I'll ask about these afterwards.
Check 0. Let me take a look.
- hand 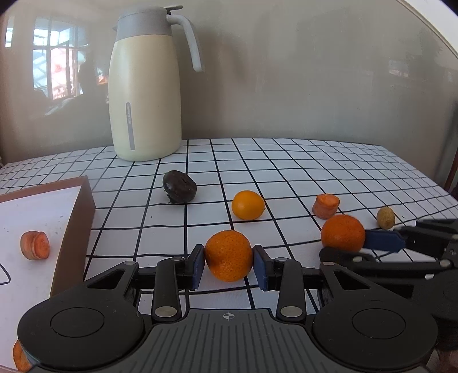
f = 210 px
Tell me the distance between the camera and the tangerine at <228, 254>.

13.5 centimeters

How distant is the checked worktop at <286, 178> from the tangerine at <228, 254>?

21.0 centimeters

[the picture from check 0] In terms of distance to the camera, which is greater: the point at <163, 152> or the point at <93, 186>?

the point at <163, 152>

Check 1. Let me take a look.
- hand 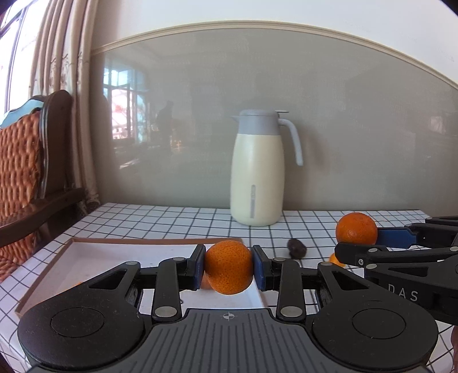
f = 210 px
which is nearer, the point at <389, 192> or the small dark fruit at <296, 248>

the small dark fruit at <296, 248>

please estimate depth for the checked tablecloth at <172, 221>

54.0 centimeters

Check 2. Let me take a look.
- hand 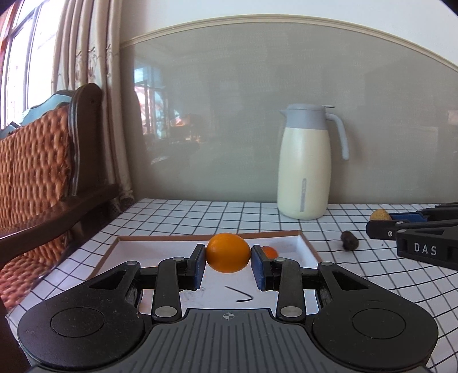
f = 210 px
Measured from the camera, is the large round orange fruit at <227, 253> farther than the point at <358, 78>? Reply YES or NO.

NO

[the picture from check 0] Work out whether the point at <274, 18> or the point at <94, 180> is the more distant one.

the point at <274, 18>

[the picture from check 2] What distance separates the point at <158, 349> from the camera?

4.4 centimeters

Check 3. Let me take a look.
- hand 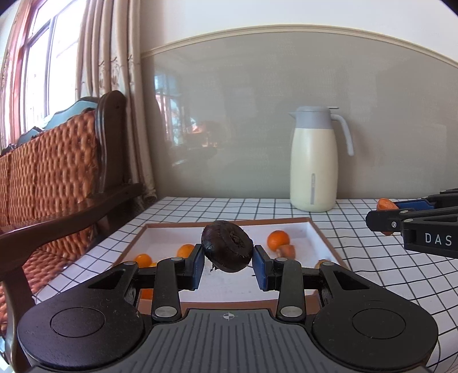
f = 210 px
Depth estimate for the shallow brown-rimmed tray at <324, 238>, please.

33.4 centimeters

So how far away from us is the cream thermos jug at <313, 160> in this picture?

49.7 centimeters

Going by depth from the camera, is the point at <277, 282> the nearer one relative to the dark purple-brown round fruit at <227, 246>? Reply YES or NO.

YES

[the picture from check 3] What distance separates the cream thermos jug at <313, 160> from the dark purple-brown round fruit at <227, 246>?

43.3 centimeters

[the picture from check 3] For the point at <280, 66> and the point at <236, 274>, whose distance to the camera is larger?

the point at <280, 66>

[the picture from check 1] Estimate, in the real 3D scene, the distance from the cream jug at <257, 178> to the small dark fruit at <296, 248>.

18.1 centimeters

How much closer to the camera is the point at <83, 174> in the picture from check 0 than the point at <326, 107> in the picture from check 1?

23.6 centimeters

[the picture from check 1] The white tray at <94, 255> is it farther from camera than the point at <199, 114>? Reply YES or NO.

NO

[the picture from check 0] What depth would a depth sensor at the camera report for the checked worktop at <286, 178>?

31.5 centimeters

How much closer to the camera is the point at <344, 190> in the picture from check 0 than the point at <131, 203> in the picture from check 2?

40.3 centimeters

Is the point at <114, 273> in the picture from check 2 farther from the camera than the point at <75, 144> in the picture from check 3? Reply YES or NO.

NO

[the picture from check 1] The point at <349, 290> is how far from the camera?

7.6 centimeters

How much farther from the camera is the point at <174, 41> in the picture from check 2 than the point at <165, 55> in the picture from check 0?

24.7 centimeters

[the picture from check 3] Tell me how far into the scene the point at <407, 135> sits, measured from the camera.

51.6 centimeters

